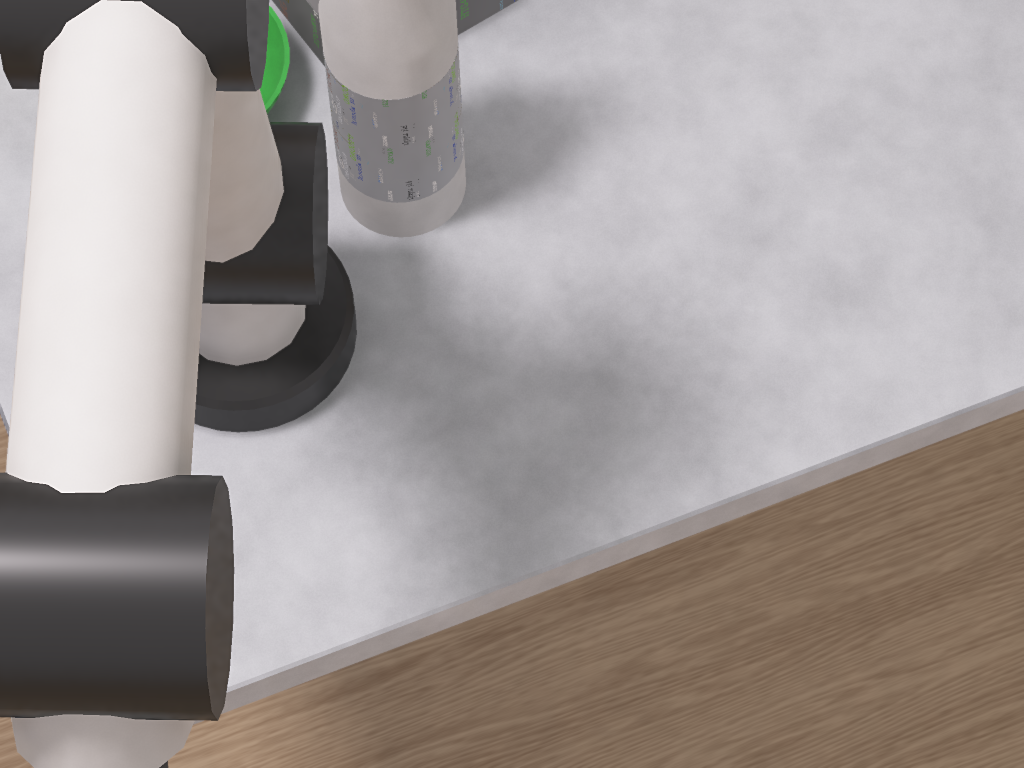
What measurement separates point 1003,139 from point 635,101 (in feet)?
0.74

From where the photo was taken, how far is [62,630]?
1251 mm

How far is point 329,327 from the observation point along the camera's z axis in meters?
1.82

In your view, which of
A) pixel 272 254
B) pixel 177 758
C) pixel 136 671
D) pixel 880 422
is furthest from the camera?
pixel 177 758

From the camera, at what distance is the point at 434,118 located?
1790mm

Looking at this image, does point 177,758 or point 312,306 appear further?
point 177,758

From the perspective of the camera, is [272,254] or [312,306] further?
[312,306]

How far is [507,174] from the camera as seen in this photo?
75.18 inches

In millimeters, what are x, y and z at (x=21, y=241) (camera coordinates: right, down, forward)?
(-294, -85, 1893)

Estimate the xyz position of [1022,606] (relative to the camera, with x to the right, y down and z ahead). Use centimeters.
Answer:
(43.0, 18.7, 266.4)

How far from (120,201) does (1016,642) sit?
1480 millimetres

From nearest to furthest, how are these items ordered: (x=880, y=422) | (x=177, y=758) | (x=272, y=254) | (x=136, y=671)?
(x=136, y=671) < (x=272, y=254) < (x=880, y=422) < (x=177, y=758)

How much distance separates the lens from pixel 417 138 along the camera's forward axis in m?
1.80

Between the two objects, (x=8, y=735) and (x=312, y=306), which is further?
(x=8, y=735)

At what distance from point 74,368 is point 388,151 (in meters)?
0.54

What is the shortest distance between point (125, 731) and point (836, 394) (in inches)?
25.77

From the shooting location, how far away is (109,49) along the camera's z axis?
1.35m

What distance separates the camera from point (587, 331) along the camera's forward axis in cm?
185.8

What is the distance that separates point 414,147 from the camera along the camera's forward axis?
1.80m

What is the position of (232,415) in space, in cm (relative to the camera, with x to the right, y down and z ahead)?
(-16.0, 1.8, 180.8)

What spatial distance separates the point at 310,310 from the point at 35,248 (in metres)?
0.50

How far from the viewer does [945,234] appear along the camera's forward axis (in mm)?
1885

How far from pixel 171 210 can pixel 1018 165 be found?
2.399 feet
